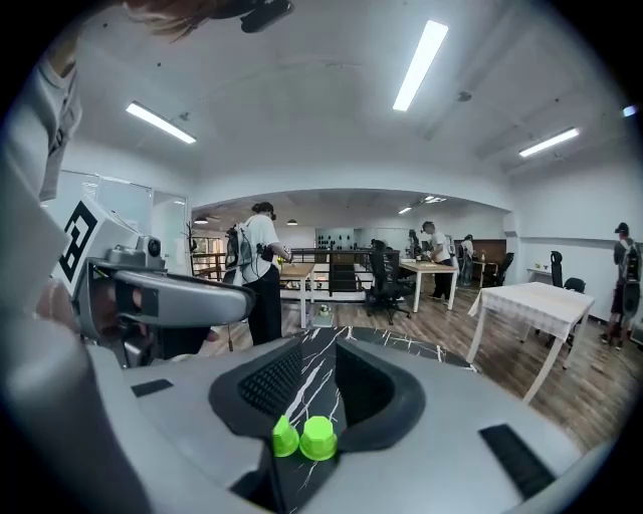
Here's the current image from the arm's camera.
I'd like to know which is nearer the camera: the spot at pixel (453, 217) or the spot at pixel (396, 264). spot at pixel (396, 264)
what is distance of the spot at pixel (332, 188) to the camera
Use metres. 2.48
How do the spot at pixel (326, 186) and the spot at pixel (427, 279) compare, which is closer to the camera? spot at pixel (326, 186)
At what distance from the camera does the spot at pixel (362, 323) appear? Use metres. 1.96
Please report the distance between the lens and the spot at pixel (433, 170). Use metres. 2.34
Judging from the image, how far is the spot at pixel (332, 188) from the spot at pixel (427, 279)? Use metres. 3.10
how far is it the spot at pixel (326, 186) to the spot at pixel (362, 323)
Use metres. 2.29
